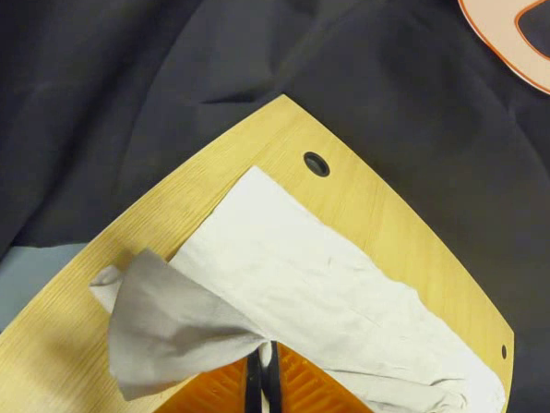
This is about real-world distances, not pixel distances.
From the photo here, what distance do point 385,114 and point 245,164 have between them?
1.078 ft

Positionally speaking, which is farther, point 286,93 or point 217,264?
point 286,93

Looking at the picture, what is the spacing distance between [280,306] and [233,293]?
0.058 metres

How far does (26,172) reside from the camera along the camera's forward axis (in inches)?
17.09

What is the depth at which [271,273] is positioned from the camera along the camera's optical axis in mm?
328

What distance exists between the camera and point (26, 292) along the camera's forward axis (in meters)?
0.606

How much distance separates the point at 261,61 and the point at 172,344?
1.645 ft

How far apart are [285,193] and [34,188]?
1.807 ft

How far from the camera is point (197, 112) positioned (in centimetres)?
50.1

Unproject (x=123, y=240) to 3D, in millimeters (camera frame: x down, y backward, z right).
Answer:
(36, -258, -147)

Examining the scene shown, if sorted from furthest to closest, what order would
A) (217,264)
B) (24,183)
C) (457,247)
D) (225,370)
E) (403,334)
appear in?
(457,247) > (24,183) > (403,334) > (217,264) > (225,370)

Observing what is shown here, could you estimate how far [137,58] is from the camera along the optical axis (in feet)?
1.329

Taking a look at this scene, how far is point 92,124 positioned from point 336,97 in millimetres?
501

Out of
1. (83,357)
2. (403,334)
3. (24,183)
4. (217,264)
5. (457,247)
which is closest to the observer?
(83,357)

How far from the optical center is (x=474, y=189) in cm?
53.4

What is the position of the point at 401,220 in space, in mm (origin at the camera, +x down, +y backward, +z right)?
(31, -598, 275)

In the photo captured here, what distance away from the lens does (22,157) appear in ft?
1.294

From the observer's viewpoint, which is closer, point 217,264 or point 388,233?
point 217,264

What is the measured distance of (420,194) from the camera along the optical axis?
629 millimetres

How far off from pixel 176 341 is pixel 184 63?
468mm

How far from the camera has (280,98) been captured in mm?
619

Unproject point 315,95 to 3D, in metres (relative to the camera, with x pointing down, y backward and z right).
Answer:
(-0.273, -0.596, 0.088)

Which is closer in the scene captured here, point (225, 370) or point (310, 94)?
point (225, 370)
